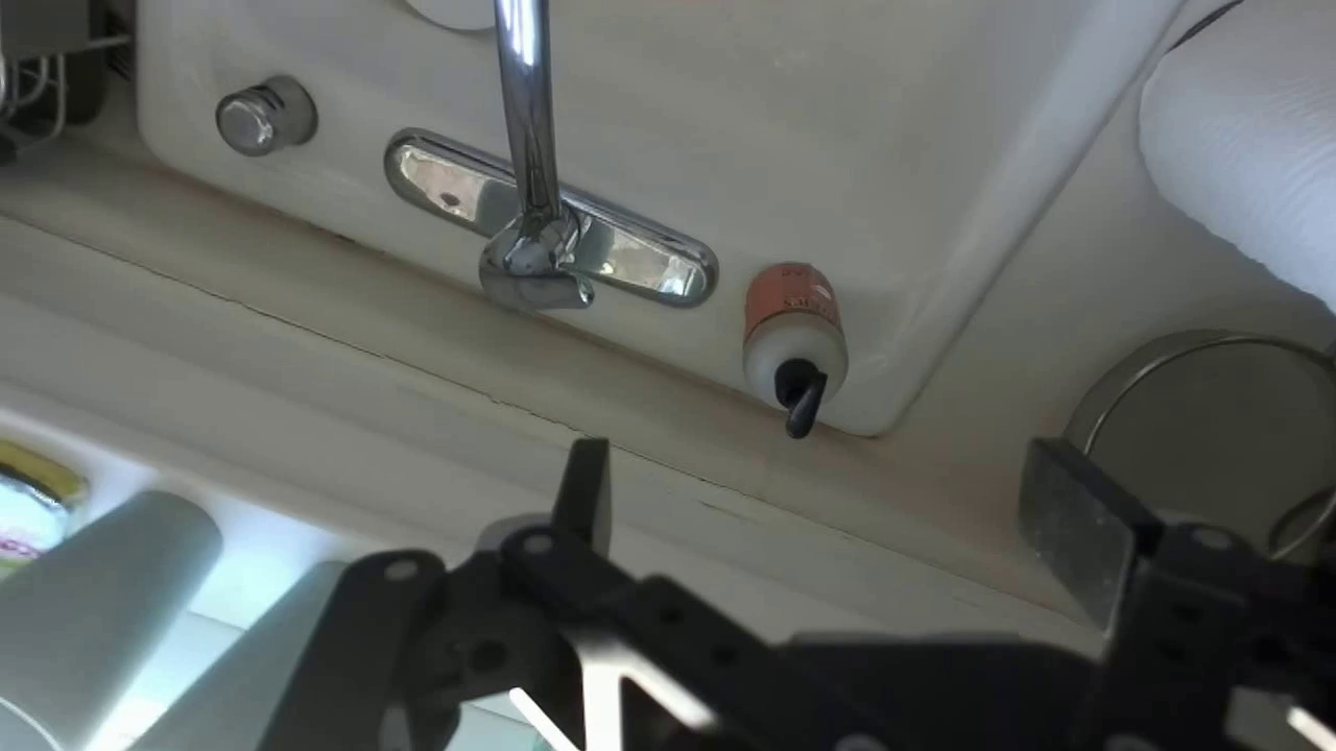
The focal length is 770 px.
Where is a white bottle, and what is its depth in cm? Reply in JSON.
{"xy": [795, 353], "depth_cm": 46.2}
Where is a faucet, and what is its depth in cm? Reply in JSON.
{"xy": [526, 280], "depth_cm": 42.4}
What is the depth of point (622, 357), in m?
0.615
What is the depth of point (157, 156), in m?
0.582
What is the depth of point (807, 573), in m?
0.535
